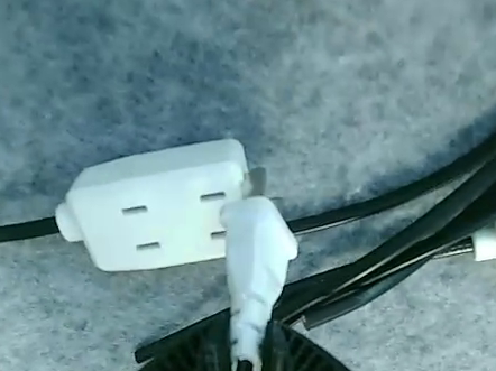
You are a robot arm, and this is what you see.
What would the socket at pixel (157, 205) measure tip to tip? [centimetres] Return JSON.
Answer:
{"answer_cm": 5.8}
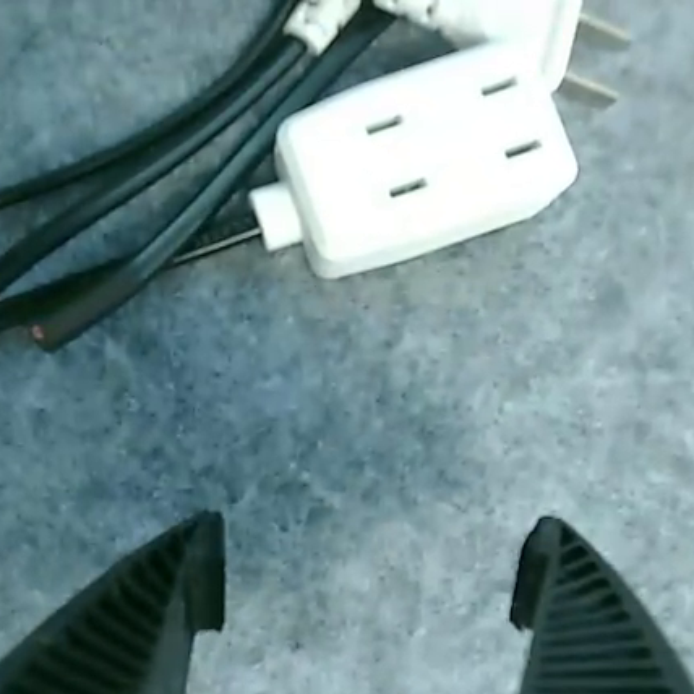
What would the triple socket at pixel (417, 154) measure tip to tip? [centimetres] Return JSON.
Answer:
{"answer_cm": 5.7}
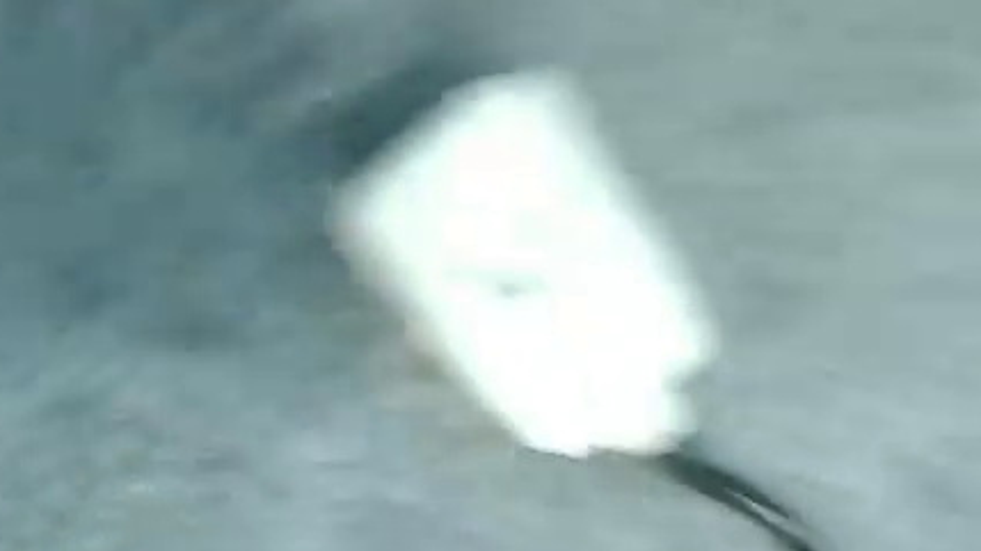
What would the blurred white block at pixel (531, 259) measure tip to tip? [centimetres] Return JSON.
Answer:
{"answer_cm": 6.7}
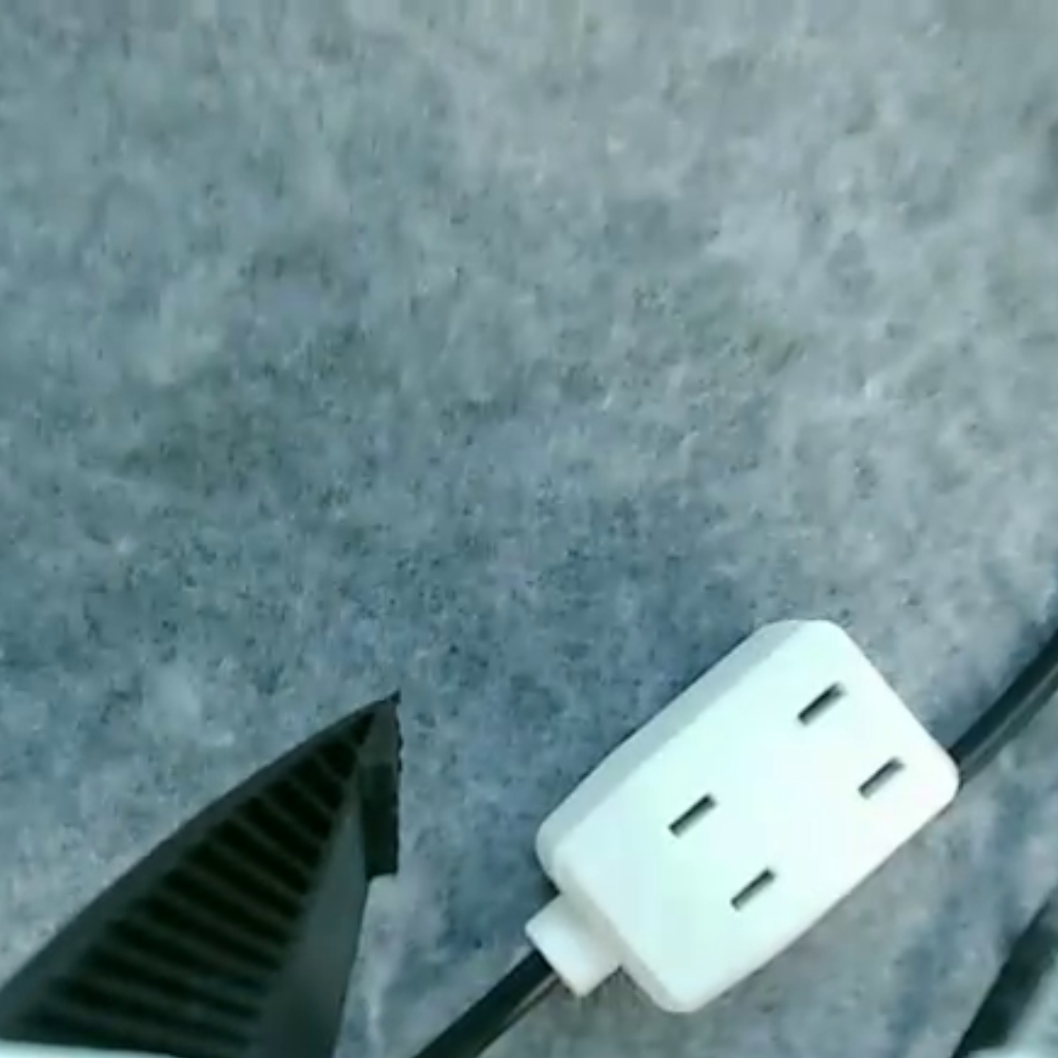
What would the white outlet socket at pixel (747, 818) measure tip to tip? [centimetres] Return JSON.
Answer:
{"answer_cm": 5.7}
